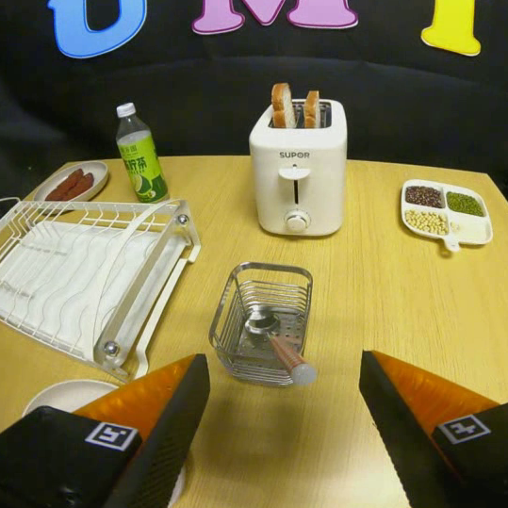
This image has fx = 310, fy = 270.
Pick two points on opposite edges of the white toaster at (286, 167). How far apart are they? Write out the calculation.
Real size ≈ 11.1 cm
Edges: (253, 167), (345, 167)
Apparent size = 345 - 253 = 92 px
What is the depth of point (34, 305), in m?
0.323
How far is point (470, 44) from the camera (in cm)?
46.8
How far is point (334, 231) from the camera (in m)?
0.426
